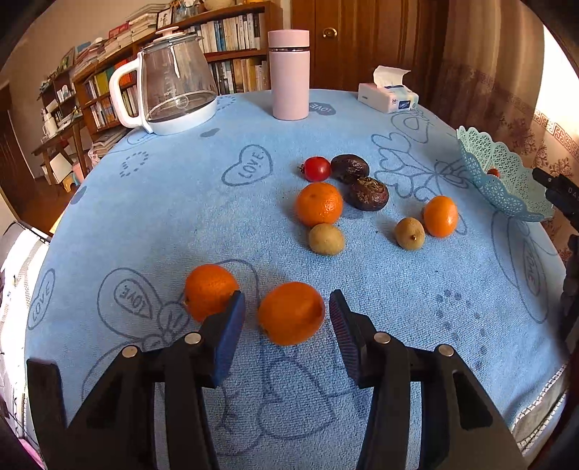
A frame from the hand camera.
(1) I want to know how far the pink flask is from the camera. In cm, please.
Solution: 29.0 cm
(2) How far does the orange seen at (290, 313) lie from the point of view of this shot in cm?
Solution: 10.9 cm
(3) Next: the cherry tomato seen at (316, 169) or the tissue pack, which is closer to the camera?
Solution: the cherry tomato
(4) Please give distance of the tissue pack seen at (387, 95) from the cherry tomato seen at (316, 169). In cm, please.
Solution: 31.6 cm
(5) the orange seen at (290, 313), width
In cm, please.
Solution: 3.7 cm
